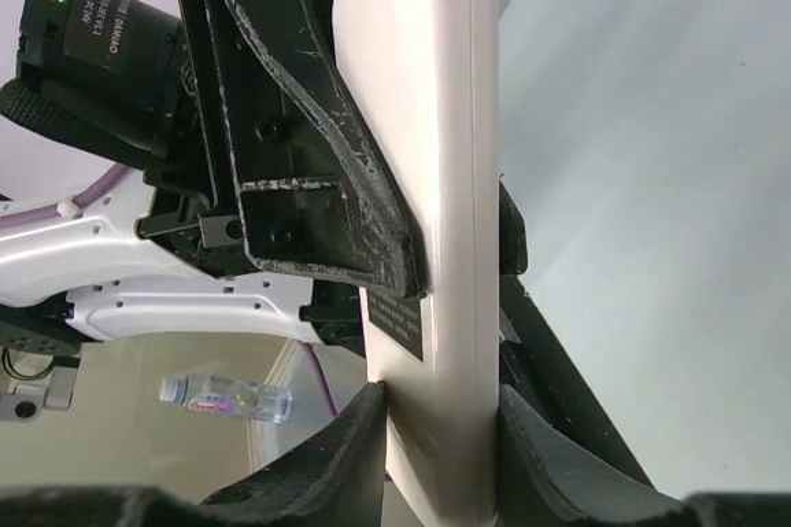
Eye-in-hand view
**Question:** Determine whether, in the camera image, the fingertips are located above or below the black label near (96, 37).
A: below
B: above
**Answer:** A: below

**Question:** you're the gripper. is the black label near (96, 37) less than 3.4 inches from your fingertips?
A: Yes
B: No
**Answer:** B: No

